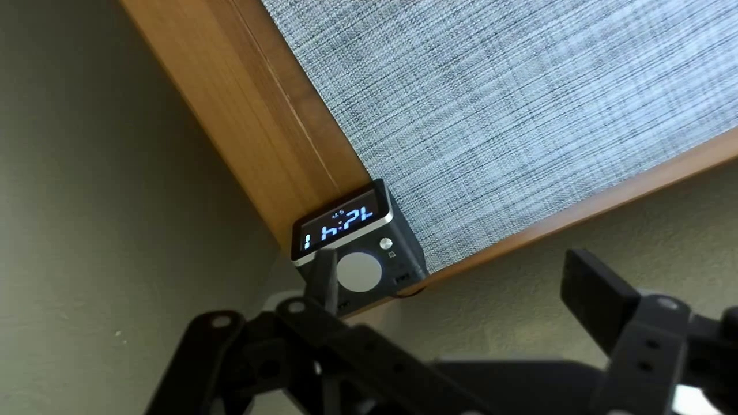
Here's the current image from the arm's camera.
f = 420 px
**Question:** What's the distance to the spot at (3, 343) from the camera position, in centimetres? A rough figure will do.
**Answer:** 39 centimetres

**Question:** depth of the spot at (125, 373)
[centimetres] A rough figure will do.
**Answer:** 50 centimetres

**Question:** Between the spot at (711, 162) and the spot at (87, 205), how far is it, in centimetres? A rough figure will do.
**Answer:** 67 centimetres

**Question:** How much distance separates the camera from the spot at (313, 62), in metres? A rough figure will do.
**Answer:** 0.36 metres

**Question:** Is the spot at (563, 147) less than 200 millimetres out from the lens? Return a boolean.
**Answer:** false

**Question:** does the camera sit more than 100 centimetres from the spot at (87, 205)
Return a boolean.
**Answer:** false

